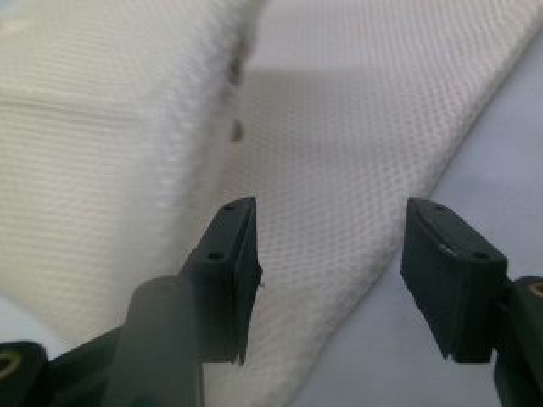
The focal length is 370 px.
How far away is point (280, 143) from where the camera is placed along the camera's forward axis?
0.164 m

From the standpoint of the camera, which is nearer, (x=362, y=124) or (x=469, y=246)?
(x=469, y=246)

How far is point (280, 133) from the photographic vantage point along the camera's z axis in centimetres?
16.6

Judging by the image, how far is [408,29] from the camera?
0.178m

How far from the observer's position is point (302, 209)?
0.137 metres

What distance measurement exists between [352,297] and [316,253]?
0.78 inches

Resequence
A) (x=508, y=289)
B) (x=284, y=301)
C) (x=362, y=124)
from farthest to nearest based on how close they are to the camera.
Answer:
(x=362, y=124) → (x=284, y=301) → (x=508, y=289)

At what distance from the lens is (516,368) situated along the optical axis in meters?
0.059

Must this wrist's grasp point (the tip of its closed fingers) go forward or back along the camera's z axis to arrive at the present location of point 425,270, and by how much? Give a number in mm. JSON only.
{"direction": "back", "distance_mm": 30}

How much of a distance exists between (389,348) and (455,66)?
123 mm

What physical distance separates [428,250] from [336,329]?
44mm

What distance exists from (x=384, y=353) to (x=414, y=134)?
81 mm

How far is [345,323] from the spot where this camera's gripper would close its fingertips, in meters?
0.031

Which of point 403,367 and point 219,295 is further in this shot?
point 403,367

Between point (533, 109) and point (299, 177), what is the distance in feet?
0.329

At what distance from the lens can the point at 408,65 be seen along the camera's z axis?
16.6 cm

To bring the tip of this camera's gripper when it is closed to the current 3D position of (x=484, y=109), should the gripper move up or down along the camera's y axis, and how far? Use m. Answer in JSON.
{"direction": "up", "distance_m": 0.046}

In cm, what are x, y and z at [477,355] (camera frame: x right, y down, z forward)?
(4.0, 3.0, 6.9)

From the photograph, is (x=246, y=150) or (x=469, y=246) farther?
(x=246, y=150)

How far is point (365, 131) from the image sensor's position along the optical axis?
0.151 metres

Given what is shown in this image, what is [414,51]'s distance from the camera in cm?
16.9

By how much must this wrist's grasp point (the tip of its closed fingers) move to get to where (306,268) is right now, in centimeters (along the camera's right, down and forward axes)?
(-0.6, 1.5, 0.8)

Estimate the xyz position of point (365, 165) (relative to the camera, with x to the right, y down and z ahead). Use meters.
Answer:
(0.036, -0.014, 0.138)

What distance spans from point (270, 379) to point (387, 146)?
92mm

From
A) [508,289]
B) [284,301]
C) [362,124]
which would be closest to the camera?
[508,289]

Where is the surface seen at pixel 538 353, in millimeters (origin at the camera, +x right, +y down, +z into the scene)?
(40, 22, 52)

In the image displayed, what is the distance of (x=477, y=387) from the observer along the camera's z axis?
10.4 centimetres
